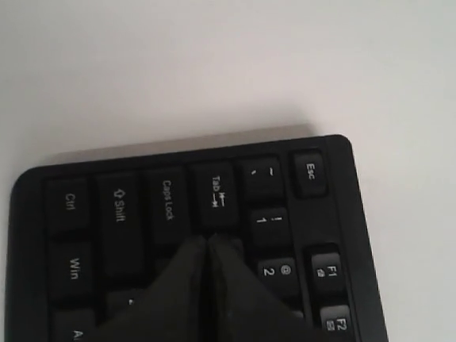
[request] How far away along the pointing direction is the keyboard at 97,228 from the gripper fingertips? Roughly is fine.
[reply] 3 centimeters
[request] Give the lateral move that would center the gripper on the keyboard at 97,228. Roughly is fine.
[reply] left 4 centimeters
